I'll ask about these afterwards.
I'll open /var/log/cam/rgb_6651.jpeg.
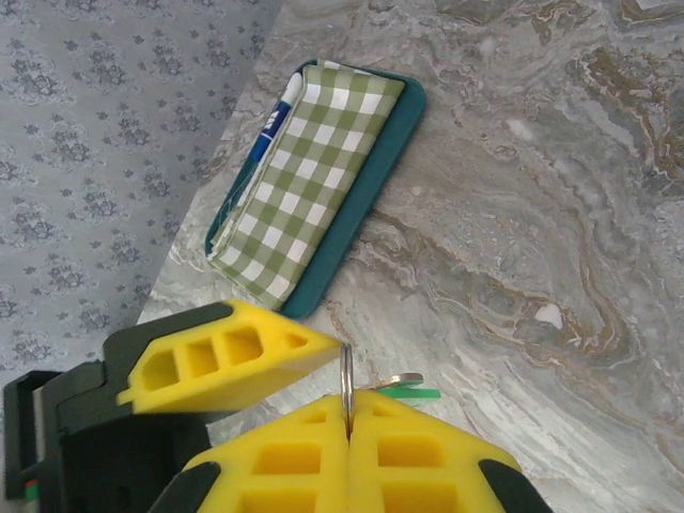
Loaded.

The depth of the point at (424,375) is 386mm.
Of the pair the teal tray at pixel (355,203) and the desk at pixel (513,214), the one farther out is the teal tray.
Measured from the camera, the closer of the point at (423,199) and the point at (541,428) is the point at (541,428).
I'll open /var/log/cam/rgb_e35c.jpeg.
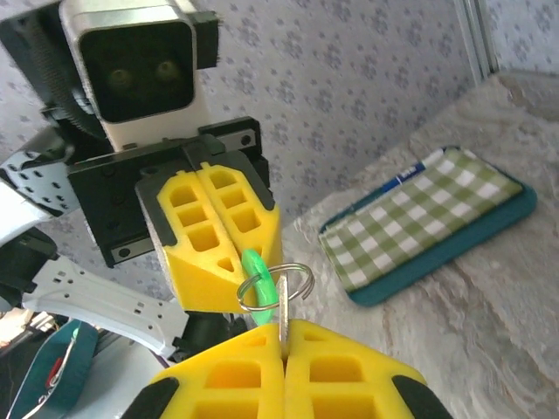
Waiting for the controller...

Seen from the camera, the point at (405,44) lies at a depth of 710mm.
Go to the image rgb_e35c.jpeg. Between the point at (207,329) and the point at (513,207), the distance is 469mm.
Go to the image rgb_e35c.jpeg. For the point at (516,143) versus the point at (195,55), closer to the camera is the point at (195,55).
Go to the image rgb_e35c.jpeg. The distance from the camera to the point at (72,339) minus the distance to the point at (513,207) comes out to 388mm.
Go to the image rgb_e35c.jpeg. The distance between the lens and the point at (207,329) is 481mm.
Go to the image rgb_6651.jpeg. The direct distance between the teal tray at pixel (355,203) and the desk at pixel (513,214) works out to 170mm.
